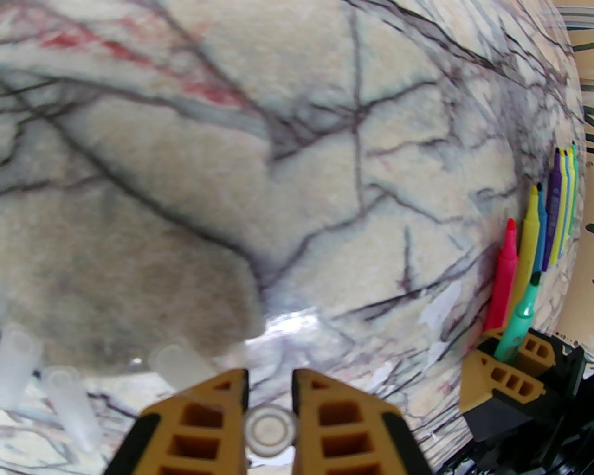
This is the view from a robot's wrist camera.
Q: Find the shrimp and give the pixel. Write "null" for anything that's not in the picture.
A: null
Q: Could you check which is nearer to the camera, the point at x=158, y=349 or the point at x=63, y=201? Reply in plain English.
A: The point at x=63, y=201 is closer.
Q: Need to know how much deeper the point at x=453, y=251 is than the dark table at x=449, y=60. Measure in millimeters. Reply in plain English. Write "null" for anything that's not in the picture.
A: null
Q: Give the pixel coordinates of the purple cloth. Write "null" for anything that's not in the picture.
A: null
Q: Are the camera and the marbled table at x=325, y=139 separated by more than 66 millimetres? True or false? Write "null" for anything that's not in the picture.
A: true
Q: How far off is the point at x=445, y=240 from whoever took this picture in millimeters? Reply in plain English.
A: The point at x=445, y=240 sits about 131 millimetres away.
